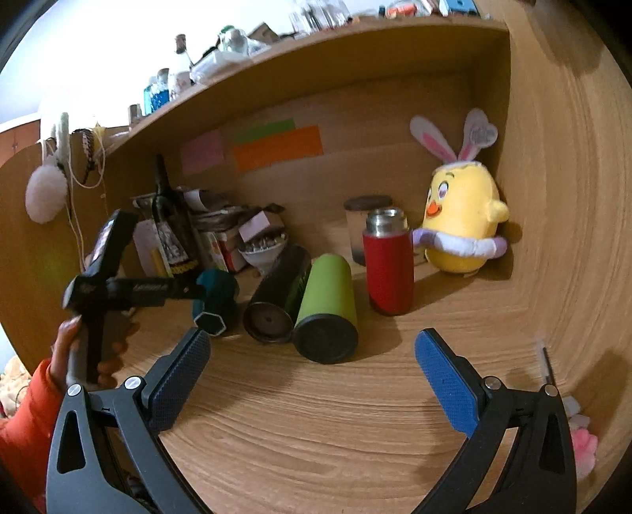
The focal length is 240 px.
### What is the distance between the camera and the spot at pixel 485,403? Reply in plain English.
That's 0.055 meters.

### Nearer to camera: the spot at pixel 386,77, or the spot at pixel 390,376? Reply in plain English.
That's the spot at pixel 390,376.

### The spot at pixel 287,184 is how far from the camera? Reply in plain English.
About 0.507 meters.

